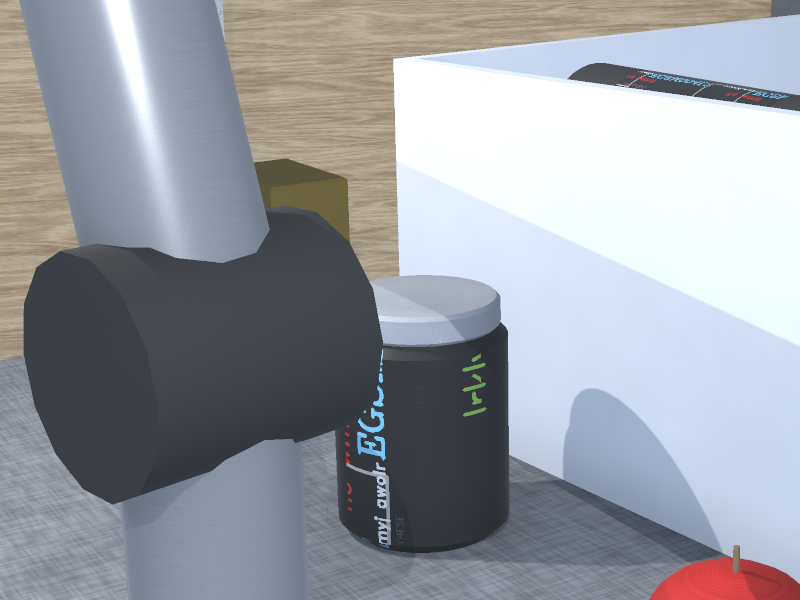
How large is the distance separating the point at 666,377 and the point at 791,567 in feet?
0.36

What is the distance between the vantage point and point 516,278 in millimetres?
830

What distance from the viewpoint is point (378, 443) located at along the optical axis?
28.58 inches

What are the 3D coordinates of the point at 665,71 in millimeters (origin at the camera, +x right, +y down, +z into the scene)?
(179, -154, 1007)

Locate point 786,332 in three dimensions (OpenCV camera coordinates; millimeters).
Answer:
(175, 15, 674)

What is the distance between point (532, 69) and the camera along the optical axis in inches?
36.99

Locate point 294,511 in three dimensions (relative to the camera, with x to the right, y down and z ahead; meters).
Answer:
(-0.034, 0.068, 0.477)

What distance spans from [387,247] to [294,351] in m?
3.26

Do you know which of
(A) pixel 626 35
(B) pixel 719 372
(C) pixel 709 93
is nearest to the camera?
(B) pixel 719 372

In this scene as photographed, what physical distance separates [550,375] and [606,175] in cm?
12.6

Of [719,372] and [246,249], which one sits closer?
[246,249]

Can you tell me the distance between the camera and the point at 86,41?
441 millimetres

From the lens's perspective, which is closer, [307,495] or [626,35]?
[307,495]

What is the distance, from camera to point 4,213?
3.57 metres

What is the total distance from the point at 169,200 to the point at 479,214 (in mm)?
420

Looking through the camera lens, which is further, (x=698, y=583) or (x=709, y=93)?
(x=709, y=93)

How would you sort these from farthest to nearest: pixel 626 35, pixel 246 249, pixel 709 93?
pixel 626 35 > pixel 709 93 > pixel 246 249

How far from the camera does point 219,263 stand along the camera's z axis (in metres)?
0.45

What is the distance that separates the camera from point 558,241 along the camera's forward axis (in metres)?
0.79

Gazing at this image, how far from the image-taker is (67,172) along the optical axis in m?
0.46

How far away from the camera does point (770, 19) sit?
105.6 centimetres

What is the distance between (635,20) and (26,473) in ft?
9.78

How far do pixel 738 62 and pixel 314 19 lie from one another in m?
2.58
